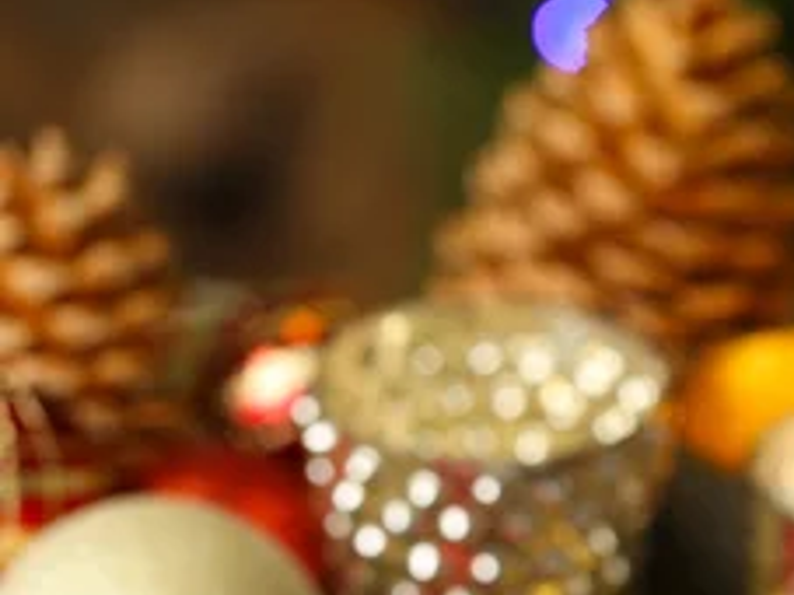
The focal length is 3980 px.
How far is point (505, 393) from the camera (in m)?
1.100
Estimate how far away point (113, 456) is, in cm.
106.9
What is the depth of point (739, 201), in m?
1.204
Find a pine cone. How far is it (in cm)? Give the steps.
Position in the image: (648, 176)
Edges: (435, 299), (792, 68)
Size in pixels = √((792 − 435)² + (299 − 68)²) = 425 px
Real size ≈ 12.9 cm
Distance = focal length × real size ÷ size in pixels = 3980 × 12.9 ÷ 425 = 120.8 cm
